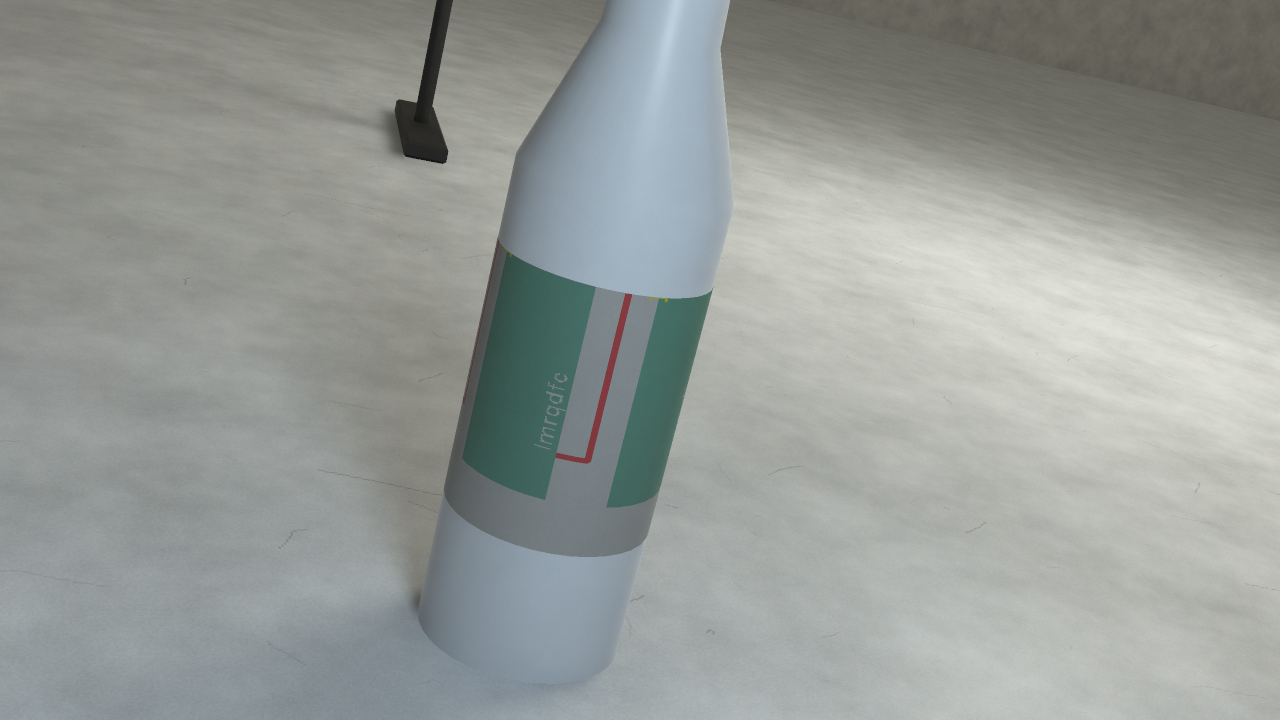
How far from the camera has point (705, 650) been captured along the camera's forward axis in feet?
1.456

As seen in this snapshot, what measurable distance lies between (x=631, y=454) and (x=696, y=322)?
0.129 feet

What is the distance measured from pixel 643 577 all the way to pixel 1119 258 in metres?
0.970

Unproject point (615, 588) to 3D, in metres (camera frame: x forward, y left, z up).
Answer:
(0.405, 0.007, -0.064)

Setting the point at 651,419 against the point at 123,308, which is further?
the point at 123,308

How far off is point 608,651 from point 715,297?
1.483ft

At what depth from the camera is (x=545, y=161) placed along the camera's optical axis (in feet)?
1.207

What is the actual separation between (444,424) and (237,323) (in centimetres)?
11.5

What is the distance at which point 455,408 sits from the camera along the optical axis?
0.584m

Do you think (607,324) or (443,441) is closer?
(607,324)

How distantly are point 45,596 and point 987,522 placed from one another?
37.4cm

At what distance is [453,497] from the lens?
0.401 meters

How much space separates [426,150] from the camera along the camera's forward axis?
101.0 cm

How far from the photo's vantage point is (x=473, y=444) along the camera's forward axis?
1.288 feet

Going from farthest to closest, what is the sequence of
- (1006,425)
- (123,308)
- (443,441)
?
(1006,425), (123,308), (443,441)

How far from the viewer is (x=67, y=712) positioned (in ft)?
1.121

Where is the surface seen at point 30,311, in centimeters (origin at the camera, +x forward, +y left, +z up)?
(57.4, 24.1, 1.9)

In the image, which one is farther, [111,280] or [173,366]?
[111,280]

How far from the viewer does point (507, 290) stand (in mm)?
379

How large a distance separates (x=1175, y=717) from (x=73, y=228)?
52.1 cm

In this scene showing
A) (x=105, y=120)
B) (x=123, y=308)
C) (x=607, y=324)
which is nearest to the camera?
(x=607, y=324)

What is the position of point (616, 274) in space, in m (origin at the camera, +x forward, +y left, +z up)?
(0.366, 0.006, 0.022)

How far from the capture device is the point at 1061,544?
0.602 m
